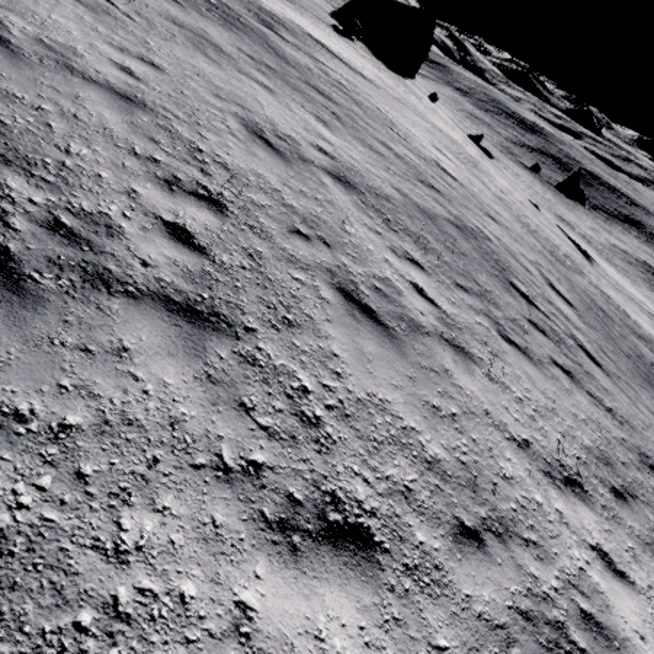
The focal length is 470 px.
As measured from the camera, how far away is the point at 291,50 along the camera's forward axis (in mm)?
16474

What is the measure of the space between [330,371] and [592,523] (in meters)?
3.78

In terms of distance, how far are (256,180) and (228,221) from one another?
5.05 ft

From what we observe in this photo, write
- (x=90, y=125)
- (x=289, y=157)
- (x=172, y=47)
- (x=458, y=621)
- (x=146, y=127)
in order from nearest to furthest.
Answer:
1. (x=458, y=621)
2. (x=90, y=125)
3. (x=146, y=127)
4. (x=289, y=157)
5. (x=172, y=47)

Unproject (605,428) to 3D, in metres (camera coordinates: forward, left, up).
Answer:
(8.88, -4.90, -1.79)

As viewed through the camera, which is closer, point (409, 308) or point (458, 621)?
point (458, 621)

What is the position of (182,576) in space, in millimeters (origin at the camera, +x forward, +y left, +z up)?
(2577, 824, -1402)

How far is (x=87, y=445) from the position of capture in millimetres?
2760

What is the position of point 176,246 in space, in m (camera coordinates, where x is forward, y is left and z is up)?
(4.62, 1.56, 0.83)

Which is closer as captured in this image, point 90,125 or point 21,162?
point 21,162

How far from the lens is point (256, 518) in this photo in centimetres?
311

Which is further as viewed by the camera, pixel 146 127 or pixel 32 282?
pixel 146 127

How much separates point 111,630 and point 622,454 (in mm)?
8747

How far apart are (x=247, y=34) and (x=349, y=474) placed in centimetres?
1521

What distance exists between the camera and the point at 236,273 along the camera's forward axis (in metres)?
4.90

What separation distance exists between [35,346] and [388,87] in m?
29.0

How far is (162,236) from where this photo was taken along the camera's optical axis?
459 cm

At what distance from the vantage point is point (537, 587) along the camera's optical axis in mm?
4329

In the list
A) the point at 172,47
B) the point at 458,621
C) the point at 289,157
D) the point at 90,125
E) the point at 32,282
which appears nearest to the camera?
the point at 32,282

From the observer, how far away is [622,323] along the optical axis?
17554 millimetres

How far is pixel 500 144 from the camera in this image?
7645 centimetres

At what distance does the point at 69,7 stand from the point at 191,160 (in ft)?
15.2

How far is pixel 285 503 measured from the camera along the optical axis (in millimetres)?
3329
